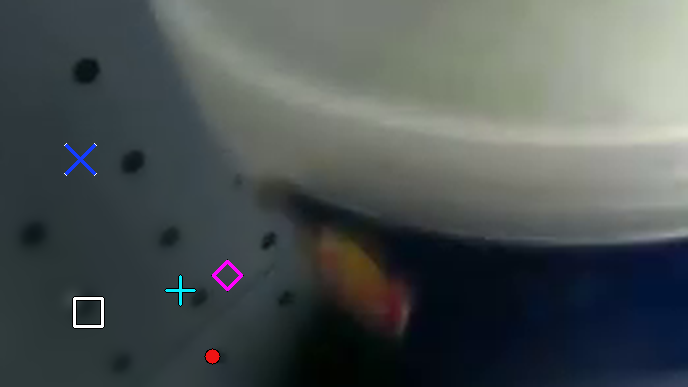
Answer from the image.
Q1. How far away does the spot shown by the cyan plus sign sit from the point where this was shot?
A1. Approximately 23.2cm.

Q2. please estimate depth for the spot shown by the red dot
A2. Approximately 25.4cm.

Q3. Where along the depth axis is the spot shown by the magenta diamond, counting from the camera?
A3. Approximately 24.3cm.

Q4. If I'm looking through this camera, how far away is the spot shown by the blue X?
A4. Approximately 19.5cm.

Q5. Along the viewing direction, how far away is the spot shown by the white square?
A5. Approximately 21.3cm.

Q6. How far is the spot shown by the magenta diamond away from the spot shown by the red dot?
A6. Approximately 2.7cm.

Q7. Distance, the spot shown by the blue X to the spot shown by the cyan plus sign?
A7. Approximately 5.1cm.

